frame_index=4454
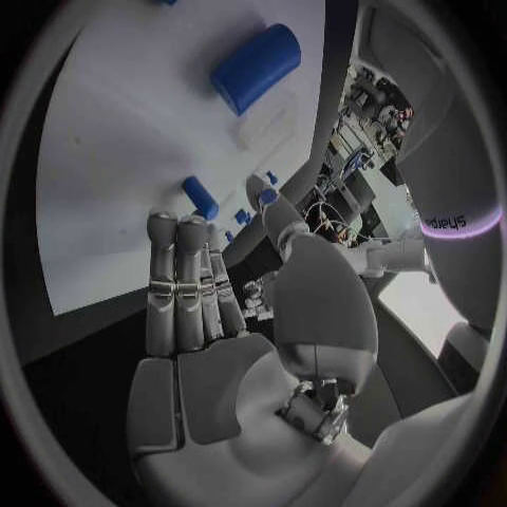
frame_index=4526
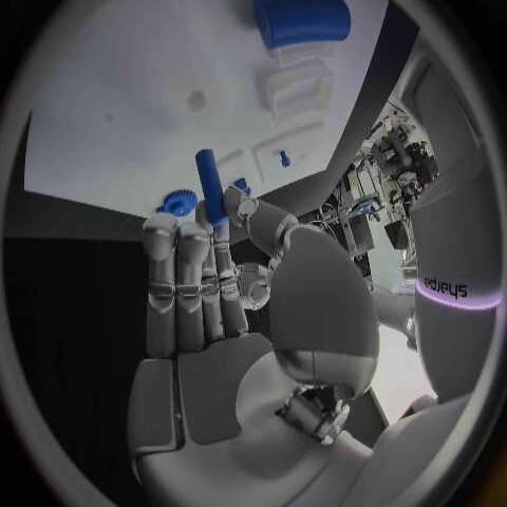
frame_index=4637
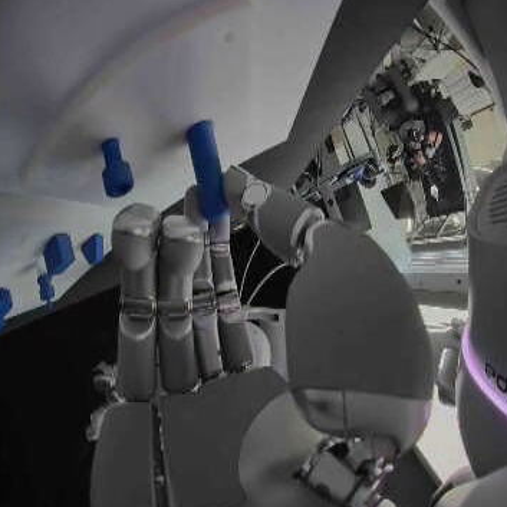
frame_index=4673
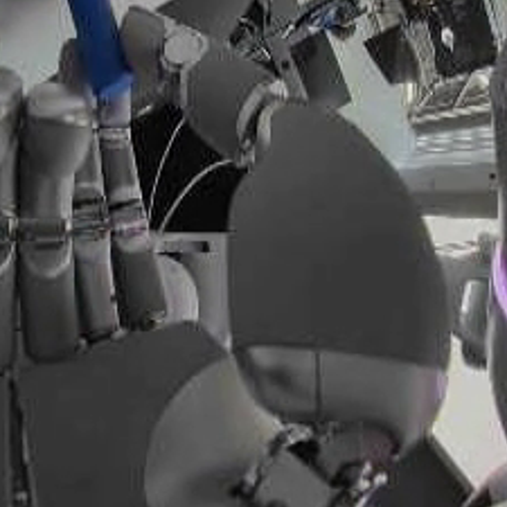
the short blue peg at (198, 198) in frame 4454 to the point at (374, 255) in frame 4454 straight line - 60.0 cm
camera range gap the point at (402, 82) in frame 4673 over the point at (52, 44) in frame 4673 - 252.5 cm
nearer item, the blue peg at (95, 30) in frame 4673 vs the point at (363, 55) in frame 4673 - The blue peg at (95, 30) in frame 4673
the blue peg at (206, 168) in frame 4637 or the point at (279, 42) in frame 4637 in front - The point at (279, 42) in frame 4637
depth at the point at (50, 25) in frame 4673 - 10.4 cm
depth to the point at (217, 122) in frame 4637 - 11.6 cm
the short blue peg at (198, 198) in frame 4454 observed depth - 11.7 cm
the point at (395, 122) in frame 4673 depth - 322.1 cm
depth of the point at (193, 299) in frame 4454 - 8.3 cm
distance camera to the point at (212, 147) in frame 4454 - 12.1 cm
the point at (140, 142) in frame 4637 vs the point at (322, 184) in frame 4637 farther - The point at (322, 184) in frame 4637
